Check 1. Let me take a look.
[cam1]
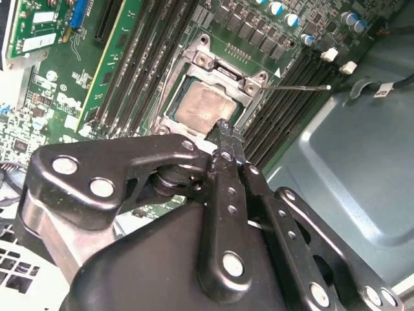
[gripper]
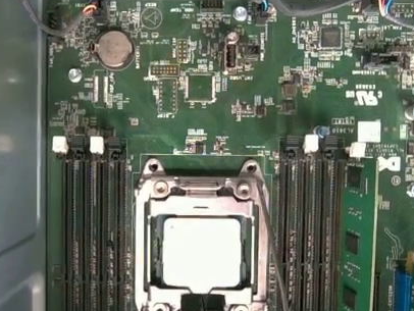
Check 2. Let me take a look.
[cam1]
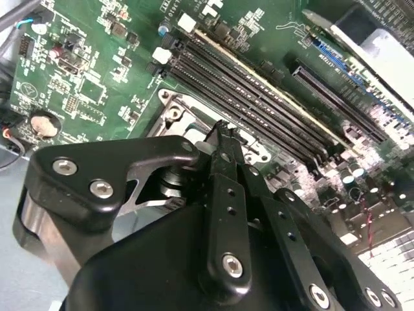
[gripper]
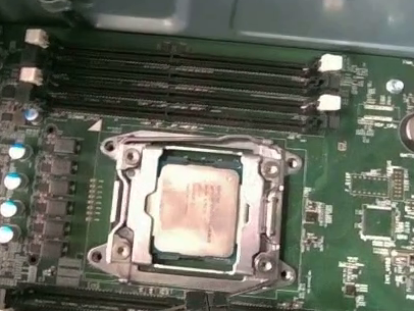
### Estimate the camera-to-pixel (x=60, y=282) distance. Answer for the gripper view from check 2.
About 19.5 centimetres.

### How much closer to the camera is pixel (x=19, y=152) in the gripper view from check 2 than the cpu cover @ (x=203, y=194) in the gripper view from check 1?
3.3 centimetres.

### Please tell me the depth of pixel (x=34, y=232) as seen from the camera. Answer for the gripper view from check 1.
About 21.8 centimetres.

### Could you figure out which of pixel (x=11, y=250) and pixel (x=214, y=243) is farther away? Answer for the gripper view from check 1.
Pixel (x=214, y=243).

